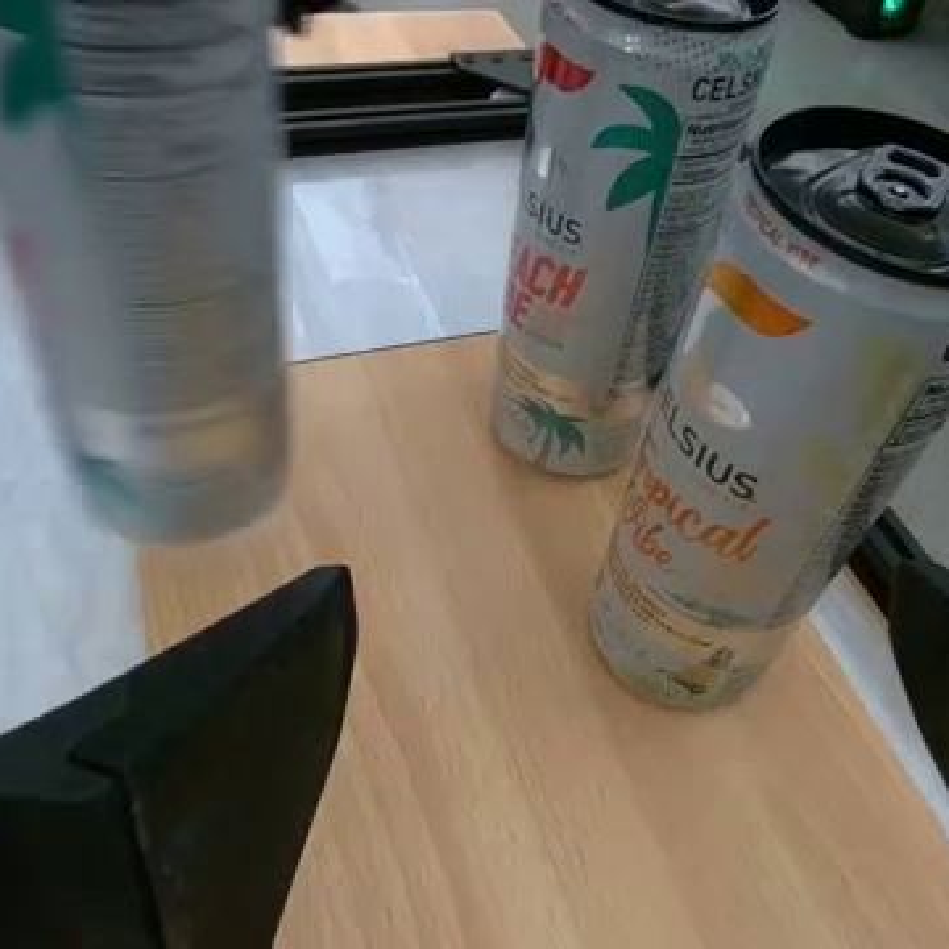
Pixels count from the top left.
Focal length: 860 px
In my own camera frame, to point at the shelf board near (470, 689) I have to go down.
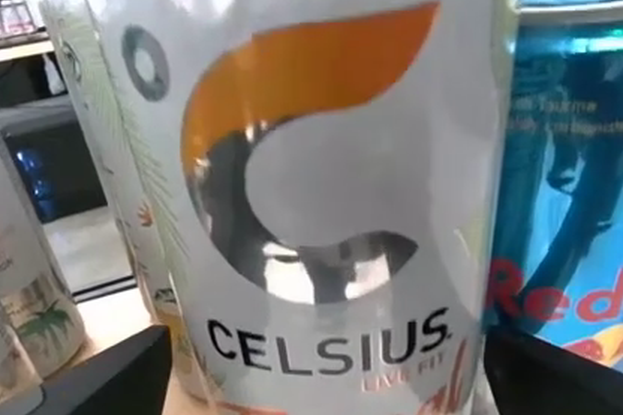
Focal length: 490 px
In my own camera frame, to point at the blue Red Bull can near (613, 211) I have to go up.
